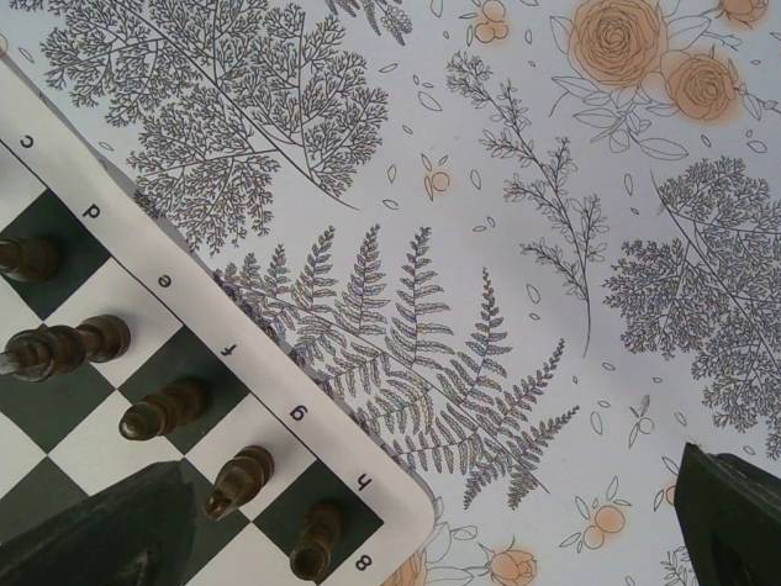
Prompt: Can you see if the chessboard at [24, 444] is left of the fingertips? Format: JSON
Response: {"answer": true}

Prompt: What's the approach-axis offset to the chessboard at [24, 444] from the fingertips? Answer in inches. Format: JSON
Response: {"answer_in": 3.3}

